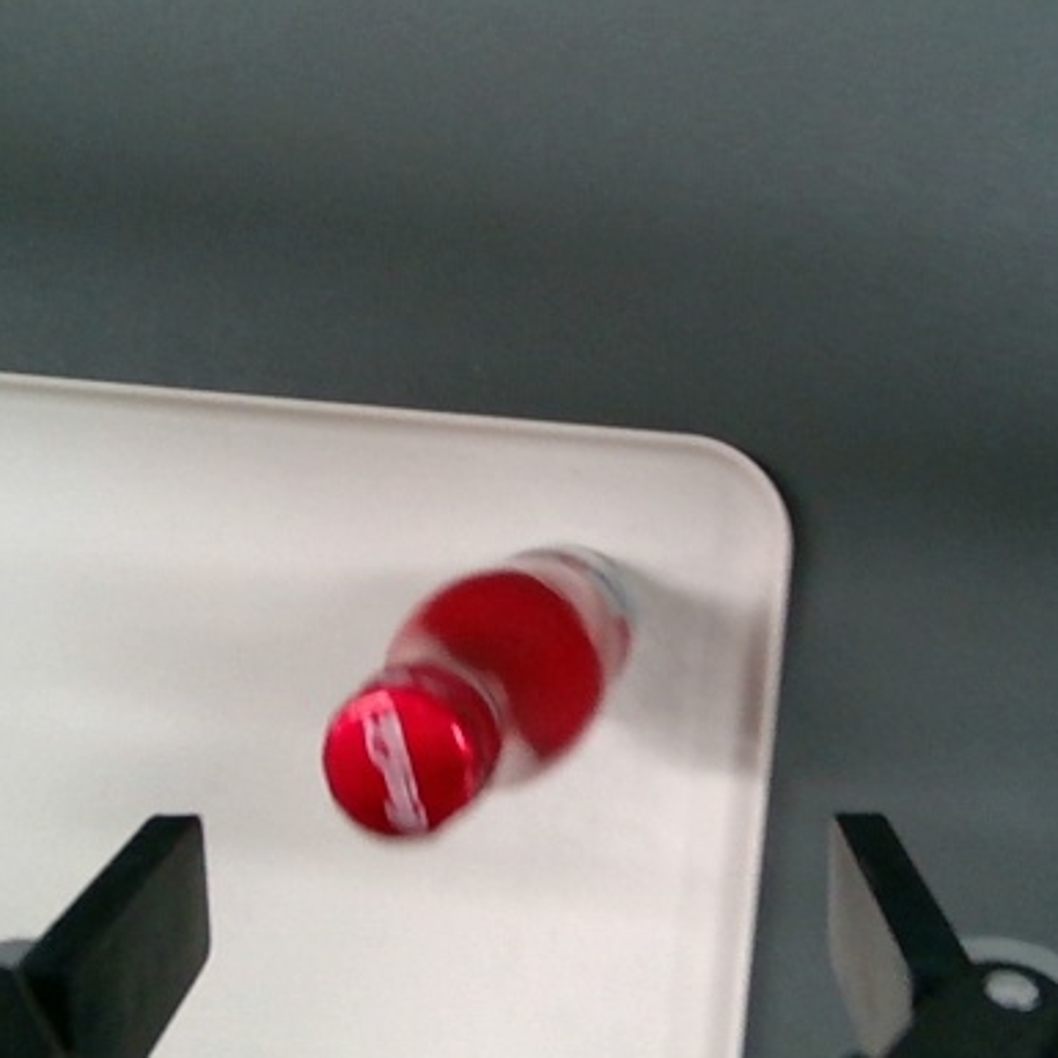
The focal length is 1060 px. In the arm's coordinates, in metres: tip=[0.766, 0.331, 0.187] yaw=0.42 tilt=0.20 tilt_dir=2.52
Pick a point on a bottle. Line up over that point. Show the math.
Bottle: pixel (501, 663)
Where the gripper would land: (572, 722)
Error right in the image ≈ -0.012 m
Error up in the image ≈ 0.016 m
Image right, in the arm's axes = (cos(yaw), sin(yaw)) = (cos(0.42), sin(0.42)) = (0.913, 0.408)
Image up, in the arm's axes = (-sin(yaw), cos(yaw)) = (-0.408, 0.913)
Move = error right × image right + error up × image up = -0.012 × (0.913, 0.408) + 0.016 × (-0.408, 0.913) = (-0.017, 0.010) m
New position = tip + move = (0.766, 0.331) + (-0.017, 0.010) = (0.749, 0.341) m
Length of the move = √((-0.017)² + 0.010²) = 0.01972 m
Lined up before moving (within 0.02 m)? 0.01972 < 0.02, so yes
